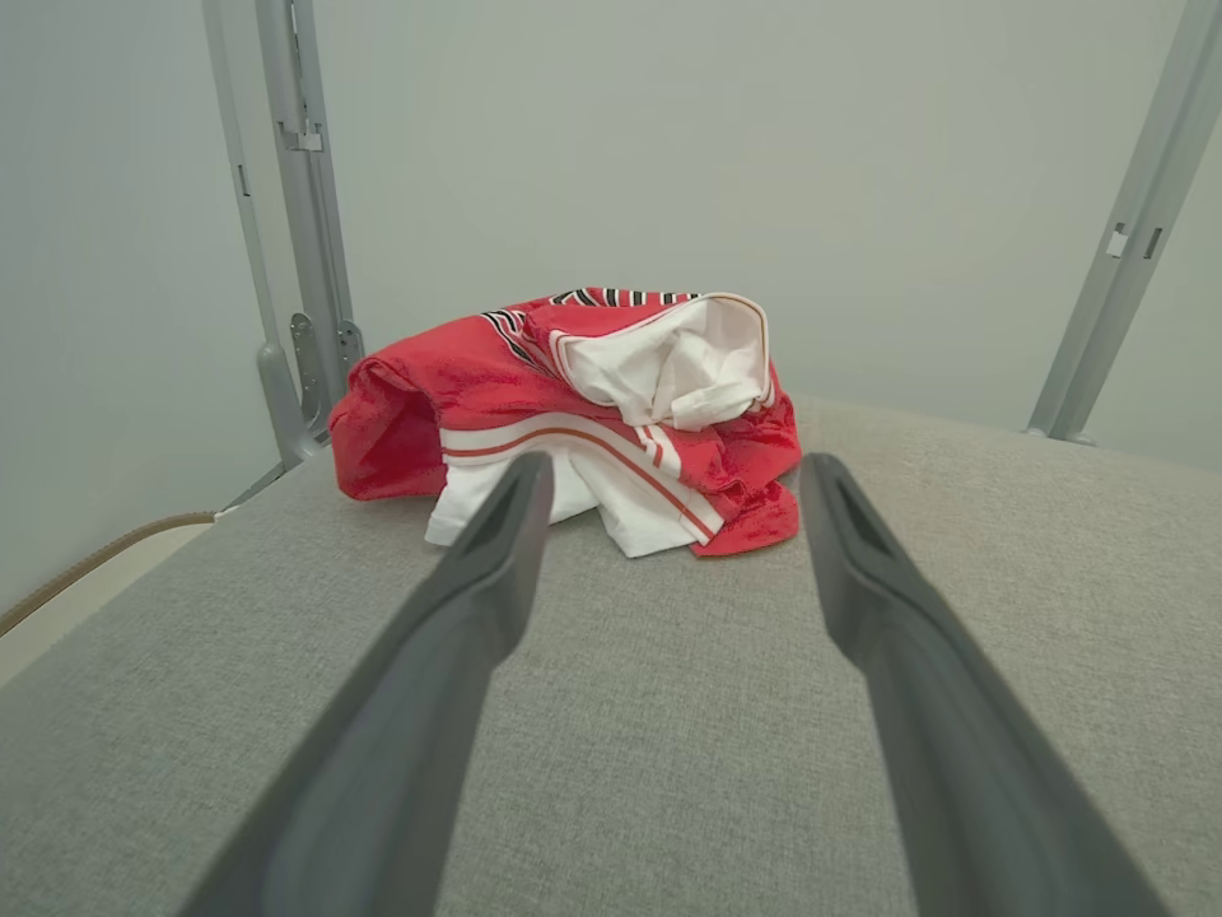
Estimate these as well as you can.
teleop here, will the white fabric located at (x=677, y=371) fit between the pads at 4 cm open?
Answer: nope
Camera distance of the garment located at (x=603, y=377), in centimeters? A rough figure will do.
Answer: ~27 cm
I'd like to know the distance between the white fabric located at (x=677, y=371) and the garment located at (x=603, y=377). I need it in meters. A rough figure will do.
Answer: ~0.04 m
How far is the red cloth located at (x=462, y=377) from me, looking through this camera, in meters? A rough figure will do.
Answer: ~0.28 m
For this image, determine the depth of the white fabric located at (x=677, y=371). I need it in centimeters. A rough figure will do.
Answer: ~30 cm
